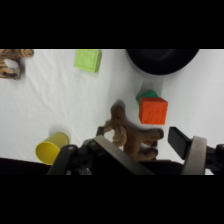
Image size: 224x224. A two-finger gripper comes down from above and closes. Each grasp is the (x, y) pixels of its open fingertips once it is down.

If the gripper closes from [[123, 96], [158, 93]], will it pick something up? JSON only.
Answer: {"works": false, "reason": "slips"}

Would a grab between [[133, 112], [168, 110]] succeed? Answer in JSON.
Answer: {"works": true}

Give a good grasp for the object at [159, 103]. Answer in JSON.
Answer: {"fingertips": [[133, 105], [169, 109]]}

